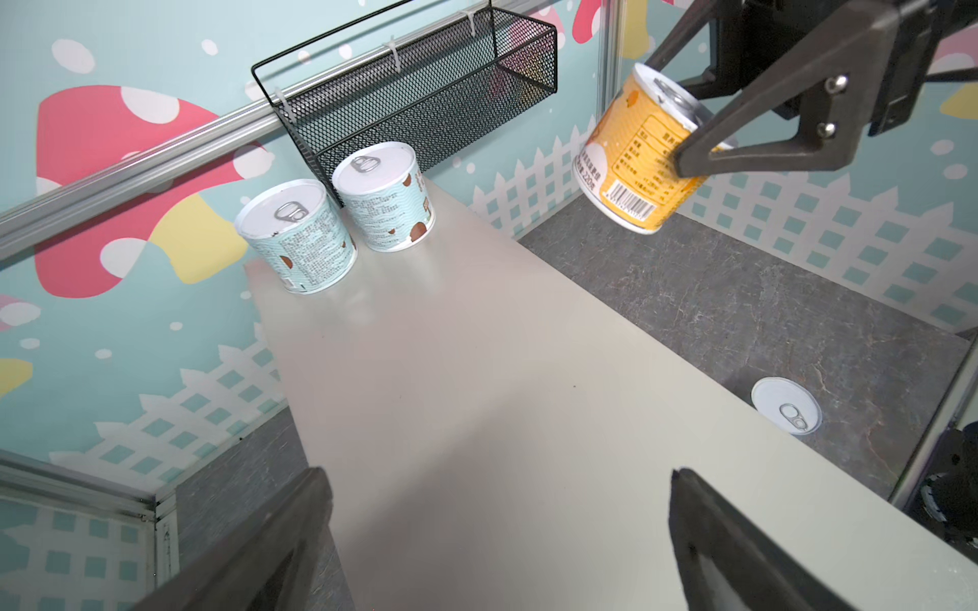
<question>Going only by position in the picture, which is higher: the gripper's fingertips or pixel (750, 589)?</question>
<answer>In the picture, the gripper's fingertips appear higher than pixel (750, 589).</answer>
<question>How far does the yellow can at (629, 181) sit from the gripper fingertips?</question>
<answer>Distance is 6.8 inches.</answer>
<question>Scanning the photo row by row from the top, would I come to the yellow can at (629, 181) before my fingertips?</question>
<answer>Yes.</answer>
